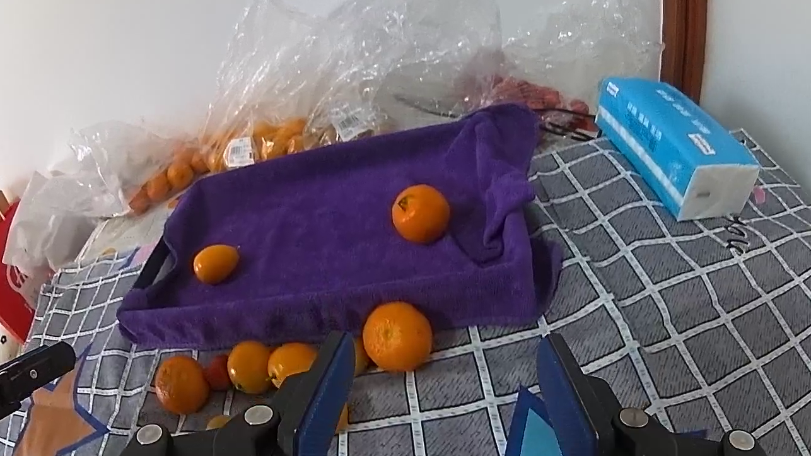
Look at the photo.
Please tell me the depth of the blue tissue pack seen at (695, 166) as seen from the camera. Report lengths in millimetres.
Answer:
230 mm
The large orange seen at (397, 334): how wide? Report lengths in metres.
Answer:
0.040 m
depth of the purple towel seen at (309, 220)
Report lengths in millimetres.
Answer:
338 mm
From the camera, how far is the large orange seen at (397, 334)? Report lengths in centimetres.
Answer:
20.6 cm
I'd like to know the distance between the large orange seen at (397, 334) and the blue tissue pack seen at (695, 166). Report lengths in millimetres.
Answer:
228 mm
